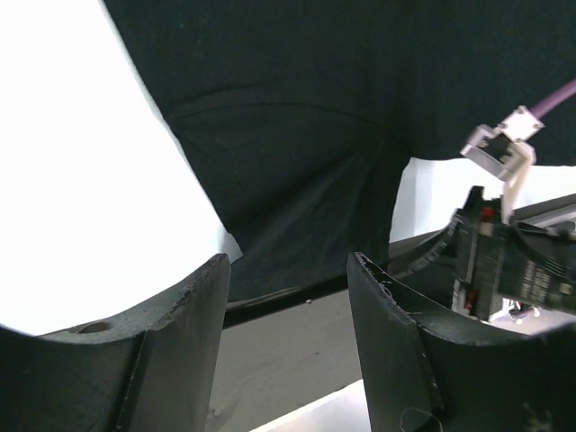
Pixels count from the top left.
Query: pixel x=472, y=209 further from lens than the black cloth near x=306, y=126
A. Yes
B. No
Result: B. No
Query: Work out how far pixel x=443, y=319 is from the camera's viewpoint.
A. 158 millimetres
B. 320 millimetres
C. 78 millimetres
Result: C. 78 millimetres
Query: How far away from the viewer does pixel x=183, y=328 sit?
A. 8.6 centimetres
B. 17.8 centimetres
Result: A. 8.6 centimetres
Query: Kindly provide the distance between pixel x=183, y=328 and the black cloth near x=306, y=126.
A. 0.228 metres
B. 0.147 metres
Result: A. 0.228 metres
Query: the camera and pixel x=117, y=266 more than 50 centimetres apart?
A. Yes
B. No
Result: B. No
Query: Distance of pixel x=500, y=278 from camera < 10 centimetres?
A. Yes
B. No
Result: B. No
